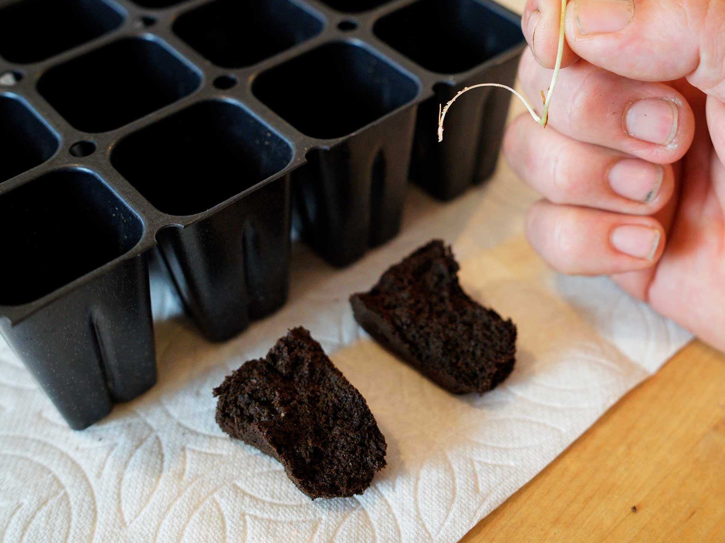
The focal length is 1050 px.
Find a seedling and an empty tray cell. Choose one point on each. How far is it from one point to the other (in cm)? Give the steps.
Seedling: pixel (559, 52), depth ≈ 19.4 cm
Empty tray cell: pixel (201, 156), depth ≈ 23.4 cm
Gap across the image ≈ 7.9 cm
Depth gap = 23.4 − 19.4 = 4.0 cm
Distance = √(gap across the image² + depth gap²) = √(7.9² + 4.0²) = 8.9 cm
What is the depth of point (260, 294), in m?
0.225
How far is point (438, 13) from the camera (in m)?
0.265
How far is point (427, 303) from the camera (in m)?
0.225
